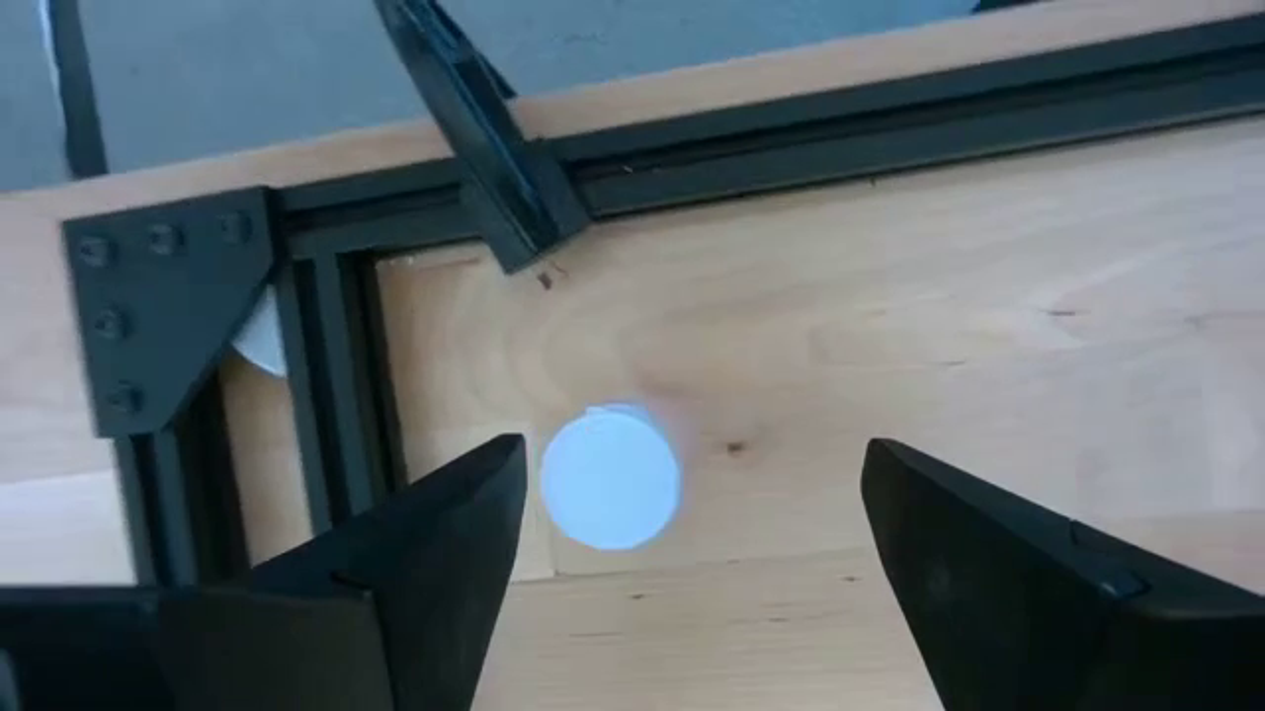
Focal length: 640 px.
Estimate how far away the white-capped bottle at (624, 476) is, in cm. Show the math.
True size ~ 2.7 cm
Endpoints: (540, 476), (682, 476)
Size in the image = 682 - 540 = 142 px
Distance from the camera = focal length * true size / size in the image = 640 * 2.7 / 142 = 12.2 cm
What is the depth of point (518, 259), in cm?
15.2
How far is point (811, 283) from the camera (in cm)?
17.1
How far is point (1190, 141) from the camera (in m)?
0.16
